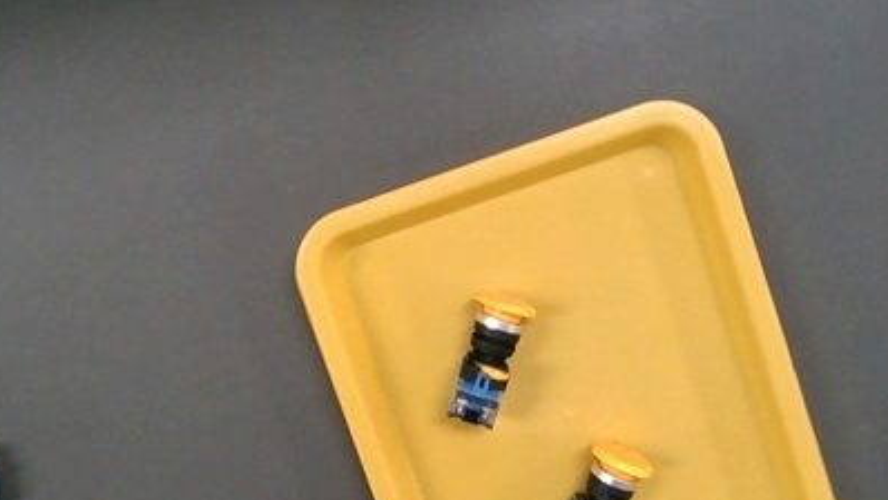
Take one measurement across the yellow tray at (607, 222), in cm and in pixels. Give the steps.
True size ~ 26.6 cm
Edge pixels: (369, 483), (784, 345)
Apparent size = sqrt((784 - 369)**2 + (483 - 345)**2) = 437 px
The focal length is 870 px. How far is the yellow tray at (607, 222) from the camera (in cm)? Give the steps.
Depth = focal length * true size / apparent size = 870 * 26.6 / 437 = 53.0 cm
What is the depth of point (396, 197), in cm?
52.5
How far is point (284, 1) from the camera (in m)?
0.543
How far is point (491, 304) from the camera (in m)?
0.523
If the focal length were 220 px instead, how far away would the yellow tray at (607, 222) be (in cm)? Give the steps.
Depth = focal length * true size / apparent size = 220 * 26.6 / 437 = 13.4 cm
